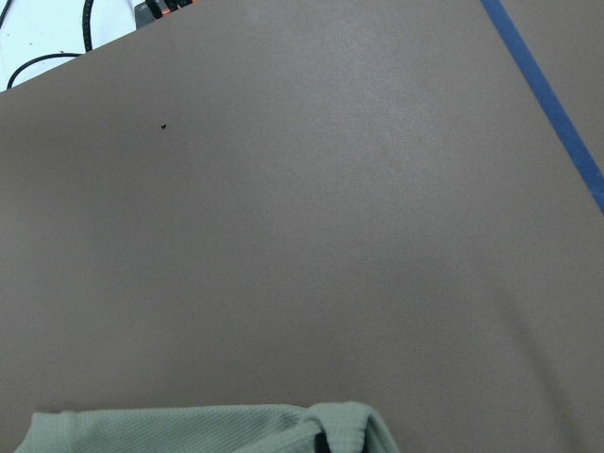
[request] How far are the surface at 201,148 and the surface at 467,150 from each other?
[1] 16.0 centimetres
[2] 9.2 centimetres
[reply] 1
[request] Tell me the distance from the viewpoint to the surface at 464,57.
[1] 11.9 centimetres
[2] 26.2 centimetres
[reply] 2
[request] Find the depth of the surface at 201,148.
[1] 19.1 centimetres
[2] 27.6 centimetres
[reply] 2
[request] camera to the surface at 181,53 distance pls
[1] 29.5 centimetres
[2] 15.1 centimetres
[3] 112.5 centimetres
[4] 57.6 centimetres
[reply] 1
